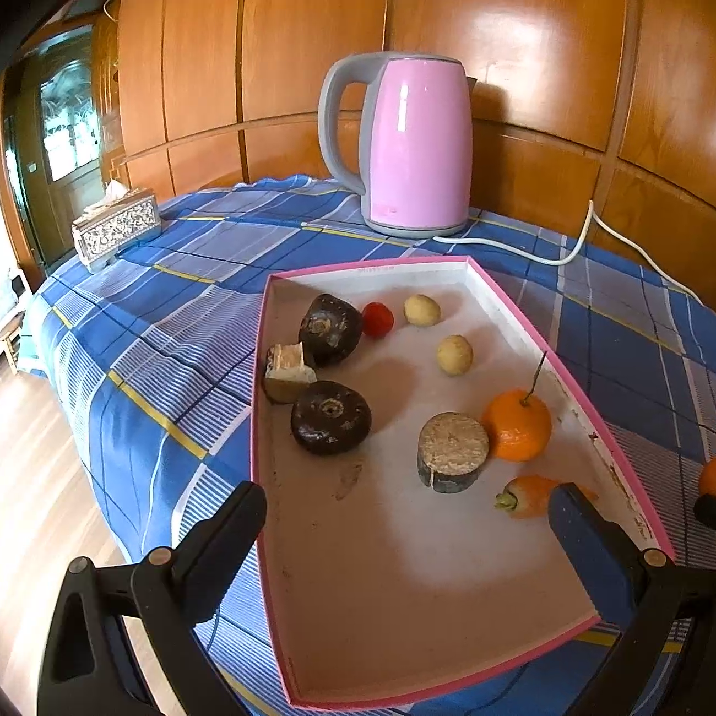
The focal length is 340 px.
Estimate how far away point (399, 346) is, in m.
0.250
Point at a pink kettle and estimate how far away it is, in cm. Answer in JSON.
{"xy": [413, 180], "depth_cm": 34.3}
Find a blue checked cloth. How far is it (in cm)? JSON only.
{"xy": [144, 346], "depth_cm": 24.3}
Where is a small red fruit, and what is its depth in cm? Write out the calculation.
Position in the image: (377, 314)
Endpoints: (378, 302), (378, 338)
Span in the image = 338 - 302 = 36 px
True span ≈ 2.7 cm
Depth = focal length · true span / span in the image = 340 · 2.7 / 36 = 25.5 cm
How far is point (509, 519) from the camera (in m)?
0.162
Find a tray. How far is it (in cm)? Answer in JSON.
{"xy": [401, 592], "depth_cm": 13.5}
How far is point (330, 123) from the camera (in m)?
0.293
